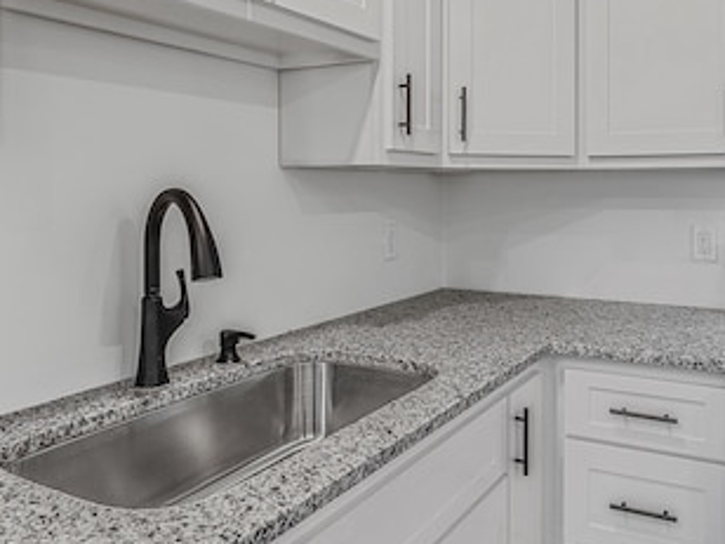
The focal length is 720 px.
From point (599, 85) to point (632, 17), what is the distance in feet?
0.71

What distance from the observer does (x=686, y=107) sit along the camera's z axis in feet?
6.17

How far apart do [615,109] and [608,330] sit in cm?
65

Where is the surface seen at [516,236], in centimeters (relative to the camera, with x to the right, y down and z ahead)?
(56, -13, 253)

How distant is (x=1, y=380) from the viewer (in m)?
1.36

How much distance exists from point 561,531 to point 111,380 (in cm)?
113

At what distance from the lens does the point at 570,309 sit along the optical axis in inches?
88.2

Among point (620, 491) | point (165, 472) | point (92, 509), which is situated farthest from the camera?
point (620, 491)

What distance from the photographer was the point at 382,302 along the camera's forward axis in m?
2.35

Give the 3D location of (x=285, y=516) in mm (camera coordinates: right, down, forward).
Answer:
(-87, 298, 942)

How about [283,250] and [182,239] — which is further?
[283,250]

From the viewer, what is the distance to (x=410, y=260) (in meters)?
2.51

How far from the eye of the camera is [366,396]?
169 cm

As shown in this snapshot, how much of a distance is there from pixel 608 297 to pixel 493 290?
1.41ft

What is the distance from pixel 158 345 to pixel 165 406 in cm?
12

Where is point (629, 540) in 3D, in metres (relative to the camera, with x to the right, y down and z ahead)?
(0.65, 0.65, 1.73)

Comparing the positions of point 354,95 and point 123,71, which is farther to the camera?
point 354,95

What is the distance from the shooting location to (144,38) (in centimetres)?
153

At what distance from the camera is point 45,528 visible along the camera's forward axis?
0.92m

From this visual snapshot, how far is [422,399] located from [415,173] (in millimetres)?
1285

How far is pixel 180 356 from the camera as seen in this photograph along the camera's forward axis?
167cm

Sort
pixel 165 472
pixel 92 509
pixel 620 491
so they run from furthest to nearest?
pixel 620 491 > pixel 165 472 > pixel 92 509
